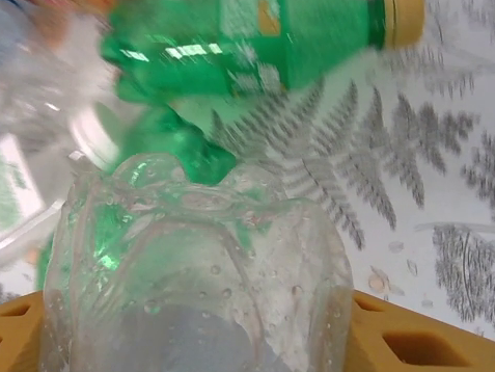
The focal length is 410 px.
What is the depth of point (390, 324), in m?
0.073
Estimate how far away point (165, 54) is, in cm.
21.0
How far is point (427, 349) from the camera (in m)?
0.071
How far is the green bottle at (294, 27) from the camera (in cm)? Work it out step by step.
True size ≈ 15.5 cm
Opposite edges: (111, 62), (423, 4)
Size in pixels = sqrt((423 - 111)^2 + (62 - 4)^2) = 317 px
Distance from the camera = focal length * true size / size in pixels = 410 * 15.5 / 317 = 20.0 cm
